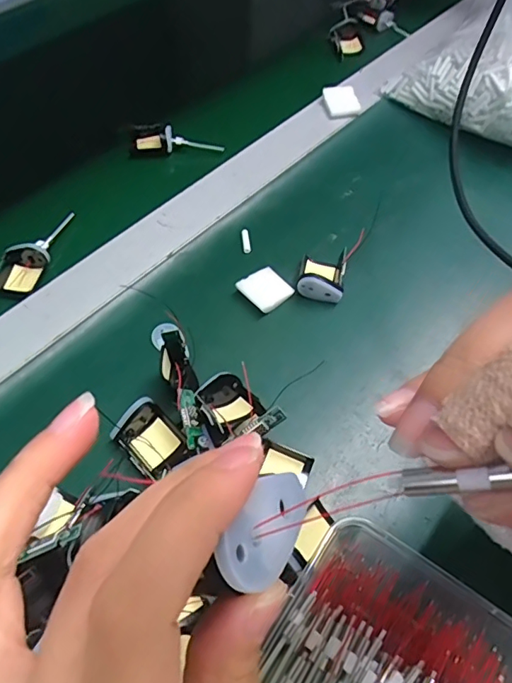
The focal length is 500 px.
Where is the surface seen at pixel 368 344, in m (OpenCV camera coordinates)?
(0.088, 0.003, 0.393)

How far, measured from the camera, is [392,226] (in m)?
0.459

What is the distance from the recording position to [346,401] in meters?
0.362

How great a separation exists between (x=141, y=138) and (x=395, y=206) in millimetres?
264

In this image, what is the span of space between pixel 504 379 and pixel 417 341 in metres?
0.314

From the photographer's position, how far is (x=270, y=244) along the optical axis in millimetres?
435

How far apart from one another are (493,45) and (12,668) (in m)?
0.581

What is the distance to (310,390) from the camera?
0.369 m

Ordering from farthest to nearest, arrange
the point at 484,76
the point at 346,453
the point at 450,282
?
the point at 484,76, the point at 450,282, the point at 346,453

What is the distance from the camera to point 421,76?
51.9 centimetres

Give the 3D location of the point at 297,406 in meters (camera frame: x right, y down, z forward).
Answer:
(0.030, 0.047, 0.363)

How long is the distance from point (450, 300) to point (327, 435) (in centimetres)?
16.1

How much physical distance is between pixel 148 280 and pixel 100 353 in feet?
0.241

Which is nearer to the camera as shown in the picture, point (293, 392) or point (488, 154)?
point (293, 392)

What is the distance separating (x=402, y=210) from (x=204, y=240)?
0.626 ft

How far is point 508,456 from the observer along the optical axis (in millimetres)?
82

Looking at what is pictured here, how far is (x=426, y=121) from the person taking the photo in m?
0.538

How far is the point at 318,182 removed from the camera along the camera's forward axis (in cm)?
47.4

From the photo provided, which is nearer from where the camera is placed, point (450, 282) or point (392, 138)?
point (450, 282)

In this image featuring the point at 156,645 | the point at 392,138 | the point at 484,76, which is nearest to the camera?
the point at 156,645

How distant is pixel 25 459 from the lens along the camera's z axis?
112 mm

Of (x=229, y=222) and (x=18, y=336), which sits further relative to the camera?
(x=229, y=222)

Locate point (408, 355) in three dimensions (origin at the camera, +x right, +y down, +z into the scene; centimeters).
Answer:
(11.8, 1.1, 38.6)
